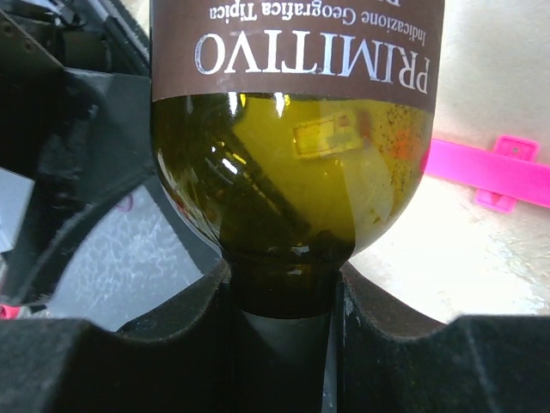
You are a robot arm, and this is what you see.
I'd like the distance from the camera to point (x=299, y=61).
Answer: About 7.0cm from the camera.
Please give distance of point (x=378, y=313) from point (x=421, y=227).
Answer: Somewhere around 23.9cm.
Depth estimate for point (x=252, y=89), please.
Answer: 7.2cm or so.
How much distance separates the camera from point (x=353, y=299)?
Answer: About 8.8cm.
Seen from the camera, which is farther off, point (x=421, y=227) or point (x=166, y=308)?
Answer: Point (x=421, y=227) is the more distant one.
Would you say point (x=51, y=101) or point (x=378, y=313) is farther from the camera?
Answer: It's point (x=51, y=101).
